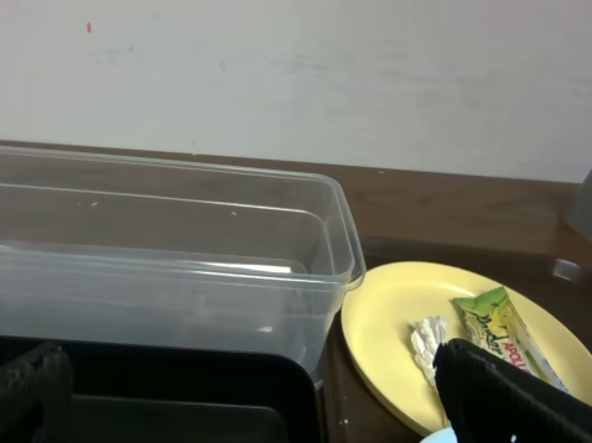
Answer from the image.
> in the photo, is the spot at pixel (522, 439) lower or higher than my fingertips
Lower.
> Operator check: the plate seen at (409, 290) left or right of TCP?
Right.
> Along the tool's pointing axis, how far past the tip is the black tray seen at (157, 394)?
11.2 centimeters.
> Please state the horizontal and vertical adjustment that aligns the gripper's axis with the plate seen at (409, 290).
Right by 14.4 centimeters and down by 14.3 centimeters.
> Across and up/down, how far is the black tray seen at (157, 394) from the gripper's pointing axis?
Left by 5.9 centimeters and down by 14.2 centimeters.
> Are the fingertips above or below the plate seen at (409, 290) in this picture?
Below.
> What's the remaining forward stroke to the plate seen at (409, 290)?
22.8 centimeters.
